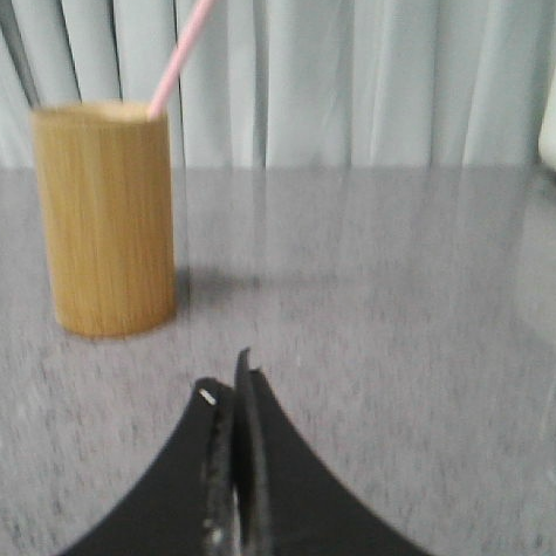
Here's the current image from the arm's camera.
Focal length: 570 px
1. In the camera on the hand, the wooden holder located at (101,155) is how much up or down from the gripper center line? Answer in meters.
0.014 meters up
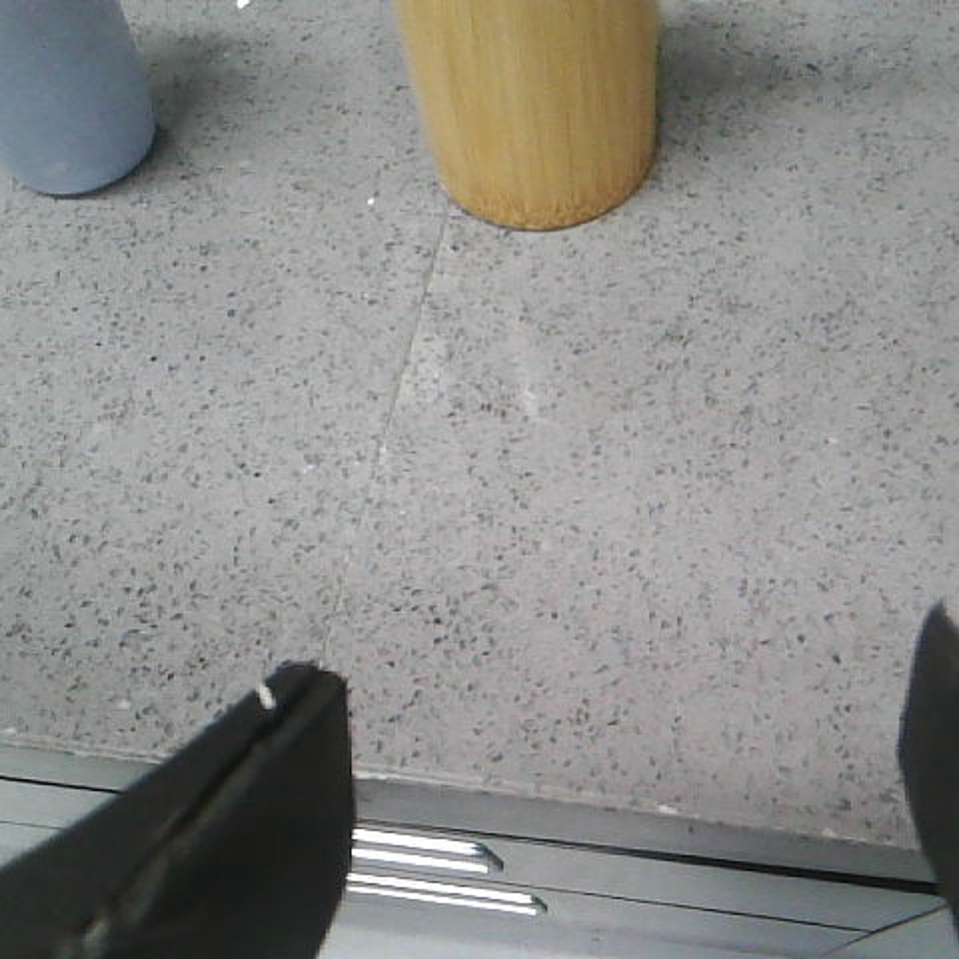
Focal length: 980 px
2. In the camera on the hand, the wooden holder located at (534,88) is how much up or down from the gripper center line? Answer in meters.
0.070 meters up
